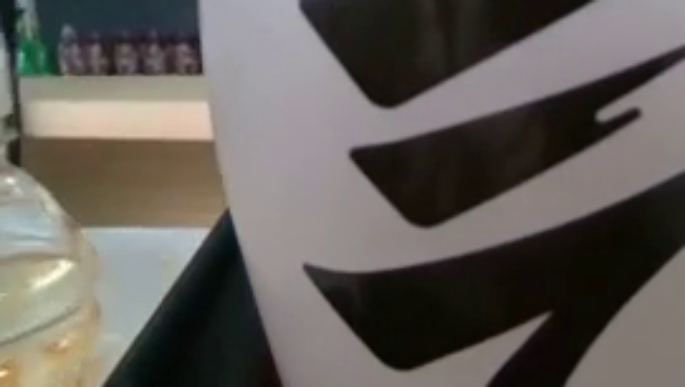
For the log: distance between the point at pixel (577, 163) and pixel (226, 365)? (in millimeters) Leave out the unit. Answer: 46
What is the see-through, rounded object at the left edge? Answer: It looks like a clear plastic bottle with something yellowish inside.
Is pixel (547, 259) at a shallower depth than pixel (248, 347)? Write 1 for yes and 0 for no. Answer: 1
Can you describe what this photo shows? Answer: A white surface with bold, dark, slanted shapes fills most of the view, close to the camera. On the left is part of a clear container with something yellowish in it. Behind, a row of small dark bottles and something green stand on a pale shelf.
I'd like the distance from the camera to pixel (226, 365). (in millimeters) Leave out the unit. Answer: 89
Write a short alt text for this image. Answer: Close-up of a white surface with black markings, bottles behind
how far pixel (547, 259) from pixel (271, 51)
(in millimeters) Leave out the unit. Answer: 27
